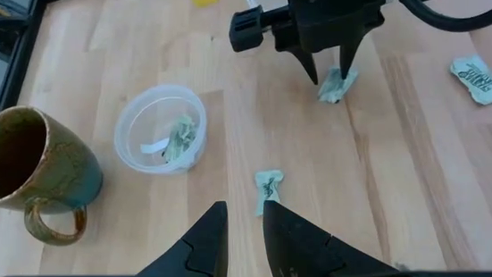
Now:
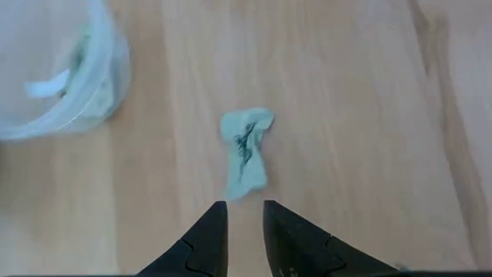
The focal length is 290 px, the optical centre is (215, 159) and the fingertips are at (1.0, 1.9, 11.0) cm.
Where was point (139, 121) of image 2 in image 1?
[207, 173]
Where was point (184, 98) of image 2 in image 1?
[234, 162]
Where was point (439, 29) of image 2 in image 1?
[365, 141]
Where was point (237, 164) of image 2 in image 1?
[263, 198]
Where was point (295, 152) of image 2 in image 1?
[295, 198]
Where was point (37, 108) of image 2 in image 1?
[145, 159]
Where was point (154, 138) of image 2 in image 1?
[215, 182]
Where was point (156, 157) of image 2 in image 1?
[216, 193]
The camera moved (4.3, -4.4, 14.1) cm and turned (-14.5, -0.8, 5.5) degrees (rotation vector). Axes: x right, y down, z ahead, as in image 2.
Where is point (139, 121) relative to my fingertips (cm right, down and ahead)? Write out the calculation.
Same point in image 1: (207, 173)
Lens distortion: small
Without the rotation = (207, 173) rotated by (14.5, 0.8, -5.5) degrees = (209, 99)
Shift in x = 209 - 139 = 70 px
Pixels from centre = 209 - 215 = -6 px
Depth = (focal length × move right - pixels from centre × move ahead) / shift = (290 × 4.3 - (-6) × 14.1) / 70 = (1247 - (-84.6)) / 70 = 1331.6 / 70 = 19.0 cm
Right of the camera = (x - centre x) × depth / focal length = (139 - 215) × 19.0 / 290 = -5.0 cm
Down from the camera = (y - centre y) × depth / focal length = (121 - 159) × 19.0 / 290 = -2.5 cm
Offset = (right, down, depth) - fingertips = (-5.0, -2.5, 19.0) - (1.0, 1.9, 11.0) = (-6.0, -4.4, 8.0) cm
Between the fingers? no
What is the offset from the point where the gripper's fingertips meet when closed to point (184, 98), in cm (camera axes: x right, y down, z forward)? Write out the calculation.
Same point in image 1: (234, 162)
Lens distortion: small
Without the rotation = (234, 162) rotated by (14.5, 0.8, -5.5) degrees = (235, 85)
Shift in x = 235 - 184 = 51 px
Pixels from centre = 235 - 215 = 20 px
Depth = (focal length × move right - pixels from centre × move ahead) / shift = (290 × 4.3 - 20 × 14.1) / 51 = (1247 - 282) / 51 = 965 / 51 = 18.9 cm
Right of the camera = (x - centre x) × depth / focal length = (184 - 215) × 18.9 / 290 = -2.0 cm
Down from the camera = (y - centre y) × depth / focal length = (98 - 159) × 18.9 / 290 = -4.0 cm
Offset = (right, down, depth) - fingertips = (-2.0, -4.0, 18.9) - (1.0, 1.9, 11.0) = (-3.0, -5.9, 7.9) cm
Between the fingers? no
